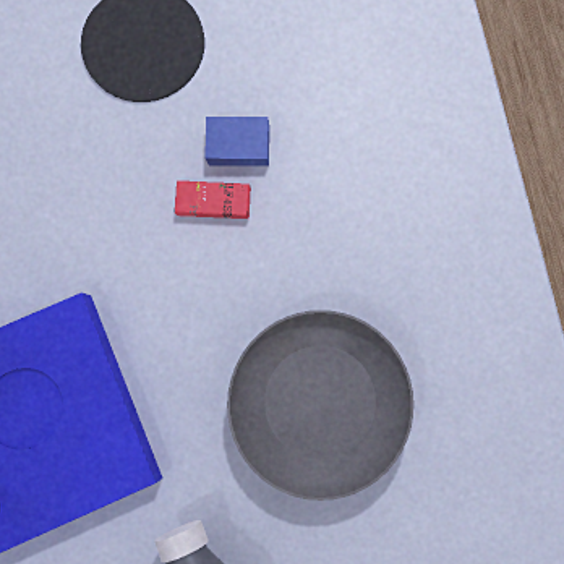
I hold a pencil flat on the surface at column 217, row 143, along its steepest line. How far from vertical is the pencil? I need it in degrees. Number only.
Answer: 90
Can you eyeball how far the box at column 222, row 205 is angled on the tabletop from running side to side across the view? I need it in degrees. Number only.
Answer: 3
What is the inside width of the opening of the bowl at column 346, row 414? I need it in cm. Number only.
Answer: 11
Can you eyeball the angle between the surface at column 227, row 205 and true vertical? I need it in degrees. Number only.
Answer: 89
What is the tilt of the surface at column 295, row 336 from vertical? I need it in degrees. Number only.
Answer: 50
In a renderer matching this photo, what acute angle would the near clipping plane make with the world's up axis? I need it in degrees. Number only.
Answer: 83
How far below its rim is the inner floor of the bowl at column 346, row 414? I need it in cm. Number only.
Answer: 2
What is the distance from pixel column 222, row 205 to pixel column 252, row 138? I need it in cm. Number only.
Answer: 5
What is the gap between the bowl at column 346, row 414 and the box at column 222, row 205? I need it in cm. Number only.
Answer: 8
